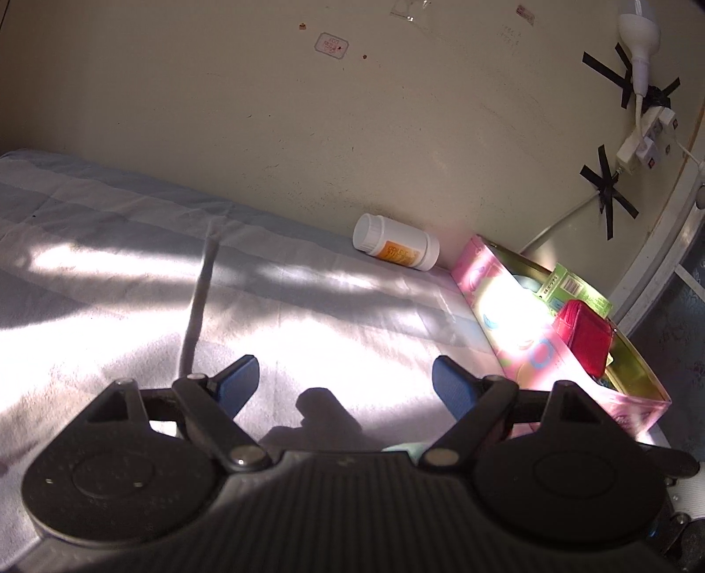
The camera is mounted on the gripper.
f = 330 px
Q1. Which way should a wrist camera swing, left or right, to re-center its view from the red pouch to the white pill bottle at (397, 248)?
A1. Left

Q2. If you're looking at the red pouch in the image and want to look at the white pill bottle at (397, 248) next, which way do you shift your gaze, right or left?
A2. Left

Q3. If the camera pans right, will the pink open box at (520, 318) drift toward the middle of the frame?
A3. Yes

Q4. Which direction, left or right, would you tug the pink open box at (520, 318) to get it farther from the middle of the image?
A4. Right

